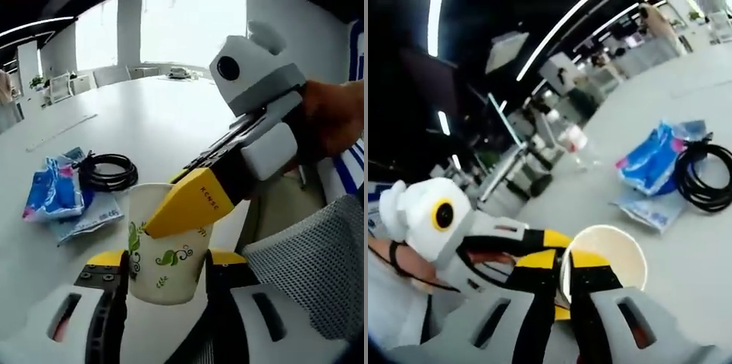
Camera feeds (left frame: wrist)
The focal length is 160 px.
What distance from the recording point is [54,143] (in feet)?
1.135

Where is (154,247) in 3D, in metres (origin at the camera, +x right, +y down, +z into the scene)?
(-0.015, 0.038, 0.087)

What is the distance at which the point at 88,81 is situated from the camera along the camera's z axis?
2.420 metres

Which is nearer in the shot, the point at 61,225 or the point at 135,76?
the point at 61,225

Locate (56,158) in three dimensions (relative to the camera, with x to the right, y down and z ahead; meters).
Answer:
(-0.228, -0.043, 0.225)

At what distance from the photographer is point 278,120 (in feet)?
0.232

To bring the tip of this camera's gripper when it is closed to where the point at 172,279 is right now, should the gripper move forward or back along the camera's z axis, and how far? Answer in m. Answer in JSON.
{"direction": "back", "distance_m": 0.039}

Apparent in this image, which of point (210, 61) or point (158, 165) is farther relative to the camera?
point (210, 61)

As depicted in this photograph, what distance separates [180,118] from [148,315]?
52.0 cm

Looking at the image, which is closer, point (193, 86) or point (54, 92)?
point (193, 86)

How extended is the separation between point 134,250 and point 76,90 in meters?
3.519

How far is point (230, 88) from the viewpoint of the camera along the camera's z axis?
11.6 centimetres

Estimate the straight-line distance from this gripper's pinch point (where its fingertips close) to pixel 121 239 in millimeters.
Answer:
95

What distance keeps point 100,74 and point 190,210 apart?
1662 mm

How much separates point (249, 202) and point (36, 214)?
1.094ft

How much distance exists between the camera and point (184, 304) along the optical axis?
0.459 feet

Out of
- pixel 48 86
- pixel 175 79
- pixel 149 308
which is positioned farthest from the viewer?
pixel 48 86

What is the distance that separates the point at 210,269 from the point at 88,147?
378 mm

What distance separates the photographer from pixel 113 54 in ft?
7.291

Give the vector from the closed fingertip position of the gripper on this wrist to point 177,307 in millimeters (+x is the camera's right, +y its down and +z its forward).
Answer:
(12, 87, 13)

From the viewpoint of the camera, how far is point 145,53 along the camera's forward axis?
6.798ft

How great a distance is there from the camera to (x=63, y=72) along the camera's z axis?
2.821 m

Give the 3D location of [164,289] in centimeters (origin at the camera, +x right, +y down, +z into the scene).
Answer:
(-0.9, 6.7, 8.2)

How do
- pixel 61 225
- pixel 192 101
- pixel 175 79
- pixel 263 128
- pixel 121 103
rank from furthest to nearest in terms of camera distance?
pixel 175 79 → pixel 192 101 → pixel 121 103 → pixel 61 225 → pixel 263 128

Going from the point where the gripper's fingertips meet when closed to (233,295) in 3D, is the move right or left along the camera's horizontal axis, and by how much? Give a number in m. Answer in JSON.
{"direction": "right", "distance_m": 0.038}

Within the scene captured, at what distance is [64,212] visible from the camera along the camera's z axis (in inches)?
6.67

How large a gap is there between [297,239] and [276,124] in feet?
0.417
